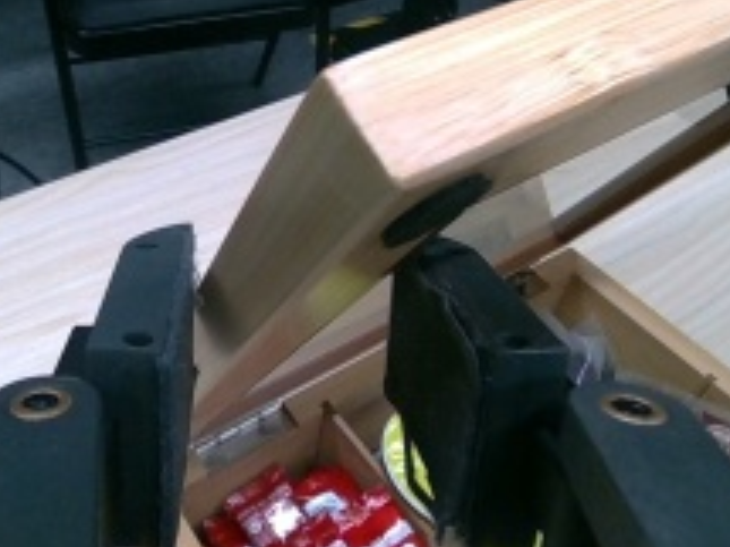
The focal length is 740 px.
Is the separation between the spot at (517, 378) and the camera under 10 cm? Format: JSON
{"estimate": true}

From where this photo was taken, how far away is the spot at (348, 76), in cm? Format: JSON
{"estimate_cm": 6.9}

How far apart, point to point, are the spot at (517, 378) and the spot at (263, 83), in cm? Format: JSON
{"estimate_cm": 175.9}

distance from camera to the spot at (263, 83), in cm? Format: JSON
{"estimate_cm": 175.2}

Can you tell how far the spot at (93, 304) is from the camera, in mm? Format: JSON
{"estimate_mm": 396}

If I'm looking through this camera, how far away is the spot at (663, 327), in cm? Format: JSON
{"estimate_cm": 33.6}

